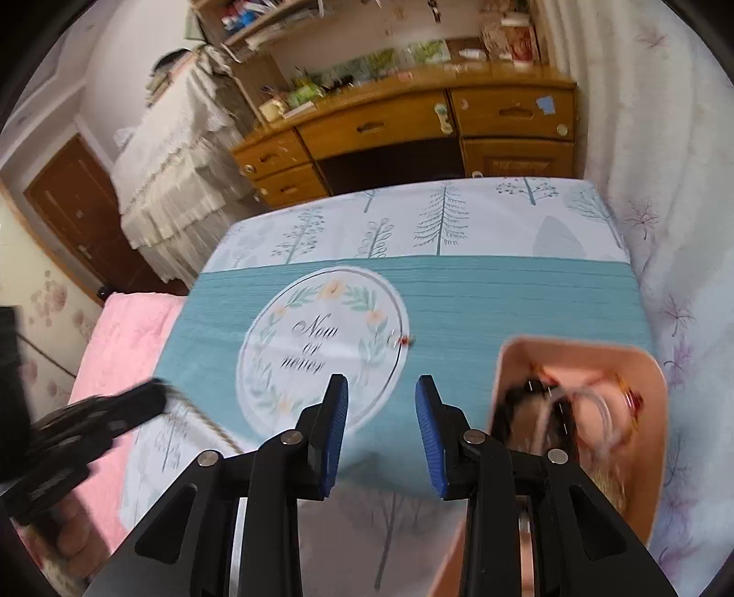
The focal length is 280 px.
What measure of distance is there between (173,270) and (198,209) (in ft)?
3.02

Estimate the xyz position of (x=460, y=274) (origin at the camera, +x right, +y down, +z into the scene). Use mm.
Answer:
(82, -42, 271)

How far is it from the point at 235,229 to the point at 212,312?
9.00 inches

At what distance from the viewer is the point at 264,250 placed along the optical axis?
42.5 cm

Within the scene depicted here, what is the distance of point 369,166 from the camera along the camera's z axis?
33.09 inches

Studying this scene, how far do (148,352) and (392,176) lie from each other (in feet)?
3.20

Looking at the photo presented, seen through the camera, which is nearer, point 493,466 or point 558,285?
point 493,466

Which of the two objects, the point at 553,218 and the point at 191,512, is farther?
the point at 553,218

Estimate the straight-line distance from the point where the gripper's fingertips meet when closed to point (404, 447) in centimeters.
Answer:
9.9

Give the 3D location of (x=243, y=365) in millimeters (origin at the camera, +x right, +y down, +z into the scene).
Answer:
(-161, 59, 304)

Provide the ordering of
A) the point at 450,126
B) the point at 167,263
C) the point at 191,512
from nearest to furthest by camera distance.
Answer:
the point at 191,512 < the point at 450,126 < the point at 167,263

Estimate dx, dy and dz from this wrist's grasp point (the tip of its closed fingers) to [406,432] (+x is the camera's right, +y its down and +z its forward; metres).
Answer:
(0.020, 0.055, 0.078)

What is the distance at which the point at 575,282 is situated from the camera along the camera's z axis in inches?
8.69

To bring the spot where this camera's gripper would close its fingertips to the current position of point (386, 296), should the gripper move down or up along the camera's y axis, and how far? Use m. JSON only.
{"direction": "up", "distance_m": 0.056}

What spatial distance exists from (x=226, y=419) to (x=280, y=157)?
942 mm

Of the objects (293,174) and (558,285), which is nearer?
(558,285)

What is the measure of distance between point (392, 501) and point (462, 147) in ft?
2.75

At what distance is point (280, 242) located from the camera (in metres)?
0.42

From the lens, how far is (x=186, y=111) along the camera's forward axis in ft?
2.51

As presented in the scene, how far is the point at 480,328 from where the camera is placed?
9.20 inches

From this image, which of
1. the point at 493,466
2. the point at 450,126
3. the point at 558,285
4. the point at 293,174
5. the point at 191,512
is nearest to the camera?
the point at 191,512

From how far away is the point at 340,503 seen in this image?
189 mm

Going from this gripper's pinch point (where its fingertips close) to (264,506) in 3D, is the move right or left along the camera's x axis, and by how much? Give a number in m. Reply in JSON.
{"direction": "left", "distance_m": 0.028}

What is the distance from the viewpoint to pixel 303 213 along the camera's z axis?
1.457ft

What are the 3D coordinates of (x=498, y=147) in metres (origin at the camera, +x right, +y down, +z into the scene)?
(0.339, -0.479, 0.640)

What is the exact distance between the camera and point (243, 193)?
1.08 metres

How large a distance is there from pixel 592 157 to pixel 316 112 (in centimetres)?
78.9
